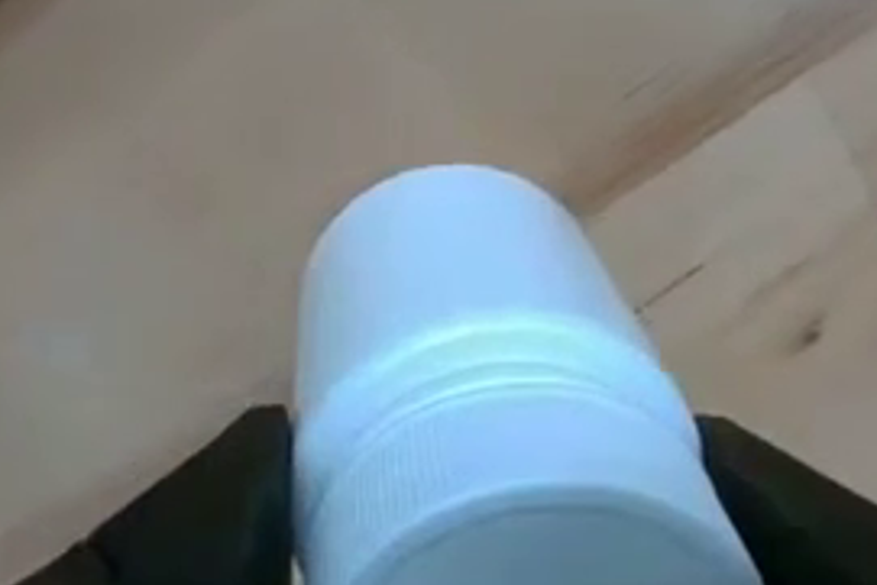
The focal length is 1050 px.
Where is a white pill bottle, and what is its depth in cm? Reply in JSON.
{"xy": [496, 476], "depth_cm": 7.4}
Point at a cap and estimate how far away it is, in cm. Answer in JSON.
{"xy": [334, 492], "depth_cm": 8.4}
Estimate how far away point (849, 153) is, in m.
0.137
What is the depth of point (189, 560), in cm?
7.3
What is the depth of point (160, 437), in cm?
14.6
